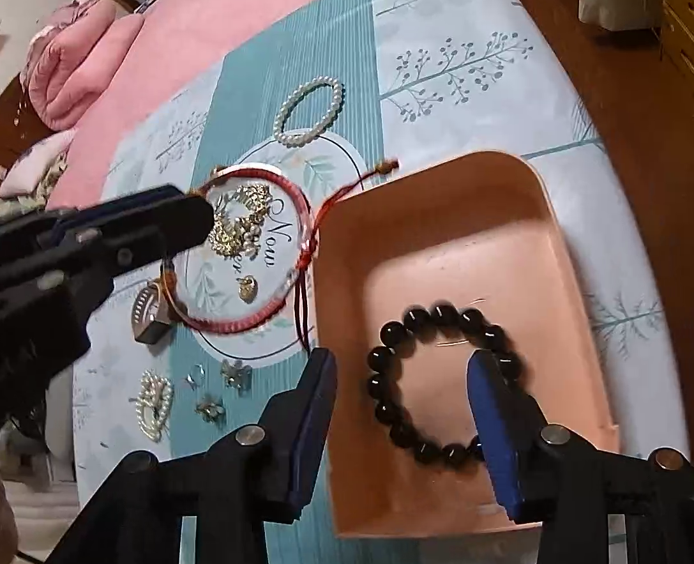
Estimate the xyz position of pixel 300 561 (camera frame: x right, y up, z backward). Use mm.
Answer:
(-39, -193, -221)

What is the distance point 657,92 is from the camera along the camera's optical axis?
0.732m

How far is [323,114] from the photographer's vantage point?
0.325 m

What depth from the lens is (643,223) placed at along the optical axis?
70.6cm

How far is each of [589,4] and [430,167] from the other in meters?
1.129

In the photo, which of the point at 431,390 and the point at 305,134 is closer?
the point at 431,390

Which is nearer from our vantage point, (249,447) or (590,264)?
(249,447)

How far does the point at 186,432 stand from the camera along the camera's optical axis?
307 mm

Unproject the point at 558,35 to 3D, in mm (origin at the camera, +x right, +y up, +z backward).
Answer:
(650, 793, -933)

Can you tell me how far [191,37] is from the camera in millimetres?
980

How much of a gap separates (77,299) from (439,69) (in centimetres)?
29.7

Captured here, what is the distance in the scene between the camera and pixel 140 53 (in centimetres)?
130.3

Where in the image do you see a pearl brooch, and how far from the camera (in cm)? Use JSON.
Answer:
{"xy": [154, 402], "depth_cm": 34.0}

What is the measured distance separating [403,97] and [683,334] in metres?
0.788

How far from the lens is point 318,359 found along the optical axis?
11.8 centimetres

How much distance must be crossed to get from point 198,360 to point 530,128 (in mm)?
316

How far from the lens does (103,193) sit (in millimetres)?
576

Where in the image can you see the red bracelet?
[256,262]

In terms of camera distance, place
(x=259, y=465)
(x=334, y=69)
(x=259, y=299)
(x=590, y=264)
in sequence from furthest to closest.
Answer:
(x=334, y=69), (x=259, y=299), (x=590, y=264), (x=259, y=465)

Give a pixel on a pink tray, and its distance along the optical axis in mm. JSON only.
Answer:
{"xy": [447, 223], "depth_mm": 228}

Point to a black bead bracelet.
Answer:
(434, 383)
